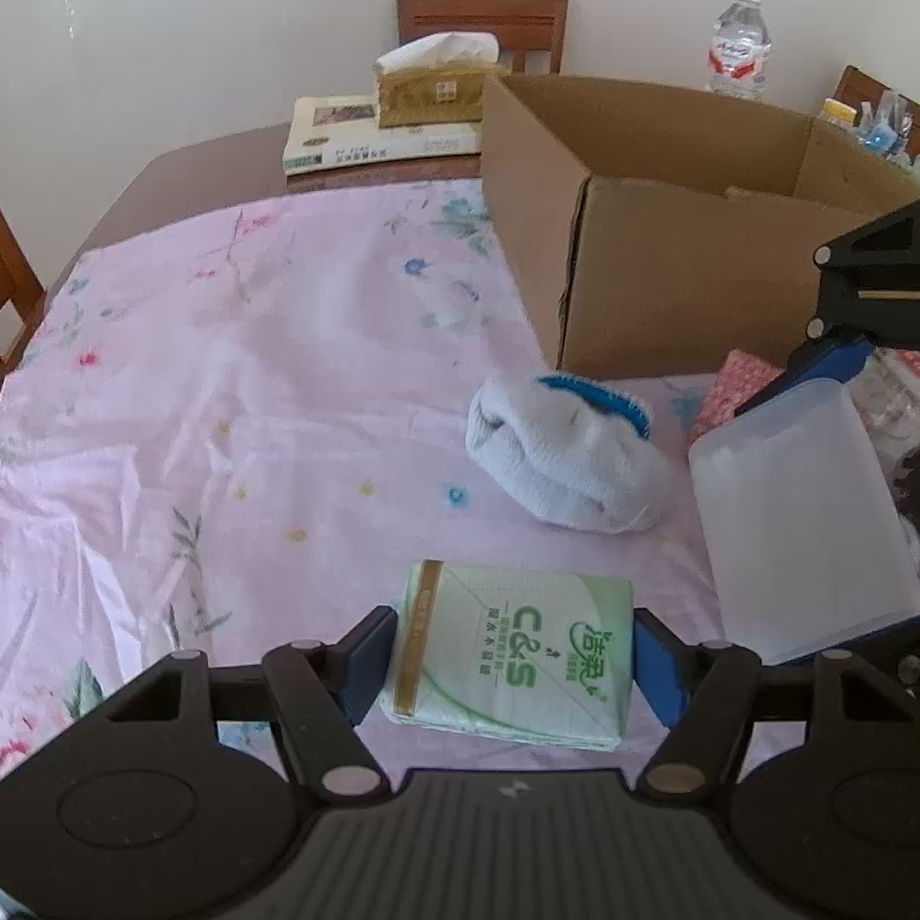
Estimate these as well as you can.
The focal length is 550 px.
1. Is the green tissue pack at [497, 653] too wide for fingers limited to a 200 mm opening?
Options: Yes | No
No
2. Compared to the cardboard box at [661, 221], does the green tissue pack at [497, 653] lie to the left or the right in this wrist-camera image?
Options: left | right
left
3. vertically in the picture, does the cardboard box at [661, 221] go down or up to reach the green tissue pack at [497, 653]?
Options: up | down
down
